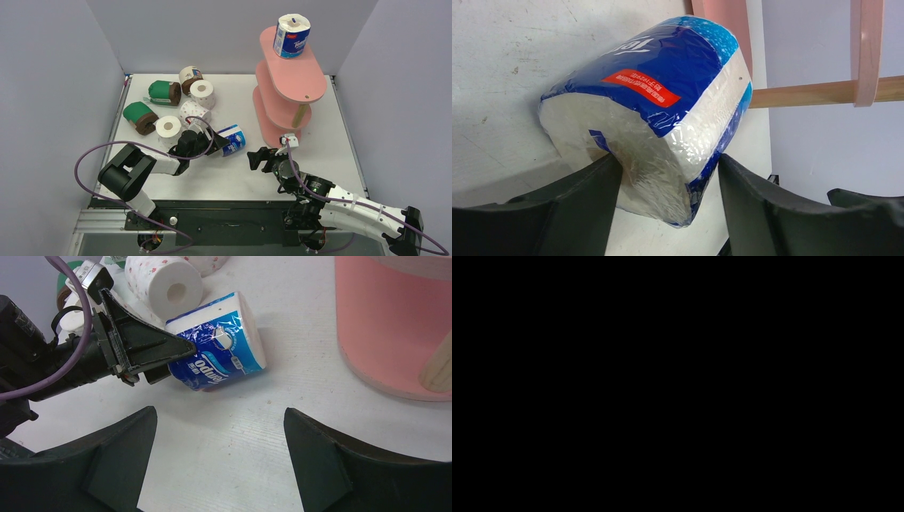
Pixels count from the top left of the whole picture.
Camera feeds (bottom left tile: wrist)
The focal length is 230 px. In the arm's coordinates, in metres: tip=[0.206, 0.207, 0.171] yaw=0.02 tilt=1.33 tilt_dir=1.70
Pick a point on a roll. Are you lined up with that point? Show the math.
Roll: pixel (218, 357)
Spot straight below the gripper: (275, 450)
Gap right in the image ≈ -0.041 m
Gap up in the image ≈ 0.100 m
Image right, in the arm's axes = (cos(yaw), sin(yaw)) = (cos(0.02), sin(0.02)) = (1.000, 0.020)
Image up, in the arm's axes = (-sin(yaw), cos(yaw)) = (-0.020, 1.000)
Move = gap right * image right + gap up * image up = -0.041 * (1.000, 0.020) + 0.100 * (-0.020, 1.000) = (-0.043, 0.099) m
Target = tip + move = (0.206, 0.207) + (-0.043, 0.099) = (0.163, 0.306) m
Length of the move = sqrt((-0.043)^2 + 0.099^2) = 0.108 m
Lined up (within 0.02 m)? 0.108 >= 0.02, so no
